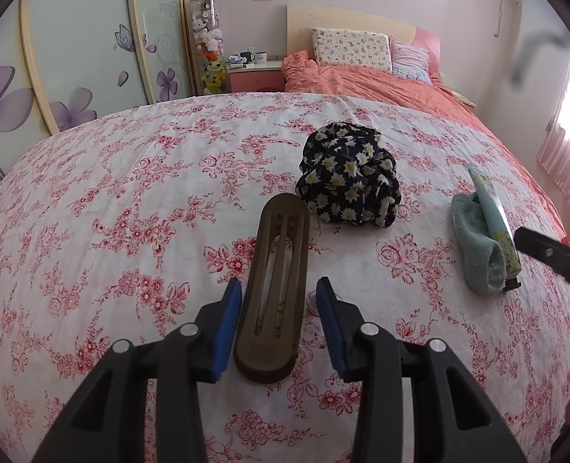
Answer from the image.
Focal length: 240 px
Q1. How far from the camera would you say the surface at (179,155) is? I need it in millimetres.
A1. Roughly 212 mm.

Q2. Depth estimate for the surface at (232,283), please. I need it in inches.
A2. It's 4.3 in away.

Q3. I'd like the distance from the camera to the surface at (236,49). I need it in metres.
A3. Around 1.536 m.

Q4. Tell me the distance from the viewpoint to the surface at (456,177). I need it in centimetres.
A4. I'd estimate 20.5 cm.

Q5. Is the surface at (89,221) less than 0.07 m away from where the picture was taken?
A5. no

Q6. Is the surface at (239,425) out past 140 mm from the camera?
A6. no

